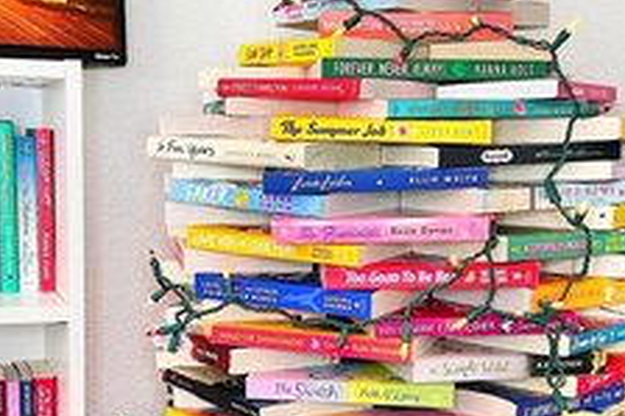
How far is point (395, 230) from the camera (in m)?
1.228
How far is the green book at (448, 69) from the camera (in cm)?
127.1
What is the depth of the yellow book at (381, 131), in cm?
123.6
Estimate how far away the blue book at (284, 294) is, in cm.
127.0
